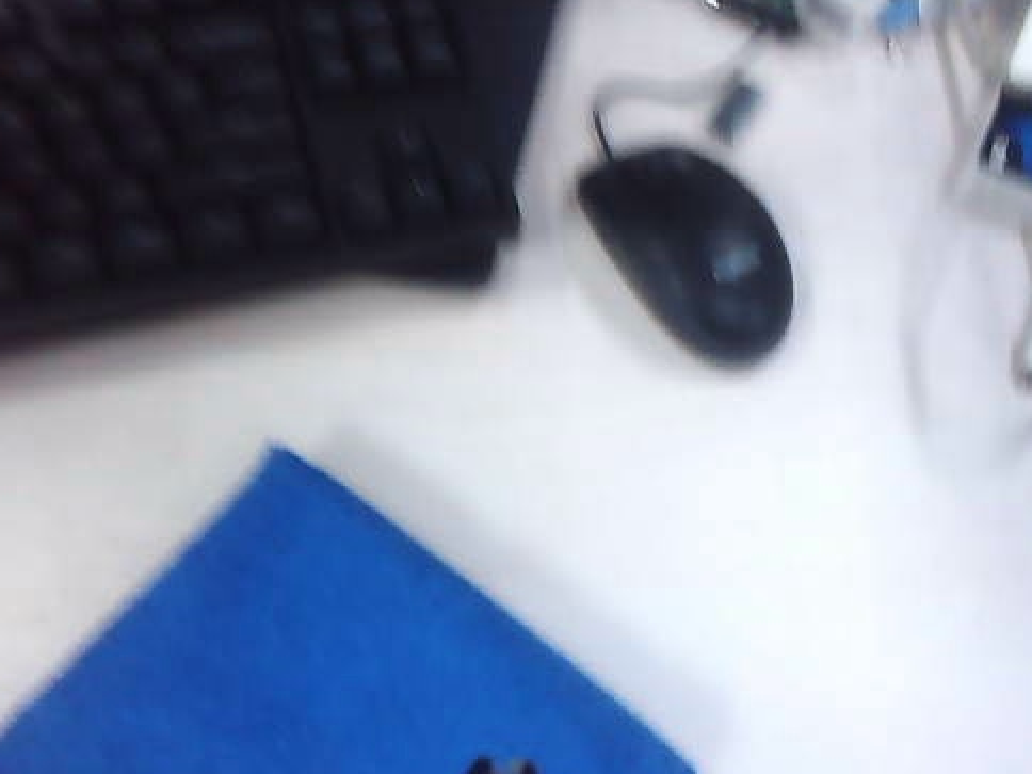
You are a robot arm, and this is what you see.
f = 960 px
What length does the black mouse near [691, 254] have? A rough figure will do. Looks like 10 cm.
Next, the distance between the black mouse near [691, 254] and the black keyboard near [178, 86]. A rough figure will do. About 19 cm apart.
